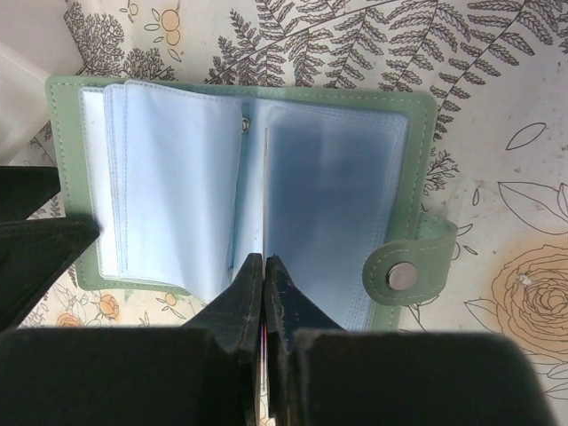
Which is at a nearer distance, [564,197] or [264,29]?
[564,197]

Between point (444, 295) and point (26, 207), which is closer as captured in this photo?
point (444, 295)

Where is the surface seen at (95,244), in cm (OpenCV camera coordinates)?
(-9.3, 1.5, 18.4)

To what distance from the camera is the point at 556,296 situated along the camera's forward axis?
0.133m

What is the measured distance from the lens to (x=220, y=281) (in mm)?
171

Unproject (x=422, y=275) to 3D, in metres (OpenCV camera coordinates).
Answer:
(0.049, 0.022, 0.139)

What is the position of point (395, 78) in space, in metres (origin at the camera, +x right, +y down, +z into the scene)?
(0.040, -0.049, 0.142)

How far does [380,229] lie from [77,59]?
0.600ft

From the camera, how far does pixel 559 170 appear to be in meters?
0.126

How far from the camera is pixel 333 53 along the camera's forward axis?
14.9 centimetres

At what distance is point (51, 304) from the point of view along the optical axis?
0.276 metres

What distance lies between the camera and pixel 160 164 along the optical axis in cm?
16.0

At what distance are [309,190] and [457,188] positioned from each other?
5.4cm

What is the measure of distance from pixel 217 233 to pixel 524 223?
0.115 meters

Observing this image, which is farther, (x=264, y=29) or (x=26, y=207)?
(x=26, y=207)

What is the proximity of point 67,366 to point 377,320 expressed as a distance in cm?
14.8

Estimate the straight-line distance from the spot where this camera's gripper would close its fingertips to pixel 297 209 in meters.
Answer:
0.026

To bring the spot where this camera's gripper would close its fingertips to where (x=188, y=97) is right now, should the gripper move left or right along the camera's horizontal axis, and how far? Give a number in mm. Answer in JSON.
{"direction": "left", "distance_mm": 30}

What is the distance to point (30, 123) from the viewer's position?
0.192 metres

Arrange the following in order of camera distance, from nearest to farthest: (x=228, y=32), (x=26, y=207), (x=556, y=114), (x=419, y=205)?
(x=556, y=114), (x=419, y=205), (x=228, y=32), (x=26, y=207)

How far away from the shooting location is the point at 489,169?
0.134 m

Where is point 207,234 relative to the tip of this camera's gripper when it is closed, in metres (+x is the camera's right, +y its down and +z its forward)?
(-0.026, -0.011, 0.017)

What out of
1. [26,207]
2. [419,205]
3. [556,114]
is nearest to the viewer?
[556,114]

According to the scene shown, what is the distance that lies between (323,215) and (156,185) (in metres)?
0.073

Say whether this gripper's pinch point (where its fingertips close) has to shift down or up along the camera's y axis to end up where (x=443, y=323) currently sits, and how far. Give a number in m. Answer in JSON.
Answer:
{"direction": "down", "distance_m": 0.023}

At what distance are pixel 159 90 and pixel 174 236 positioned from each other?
6.3 centimetres

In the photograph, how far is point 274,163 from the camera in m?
0.155
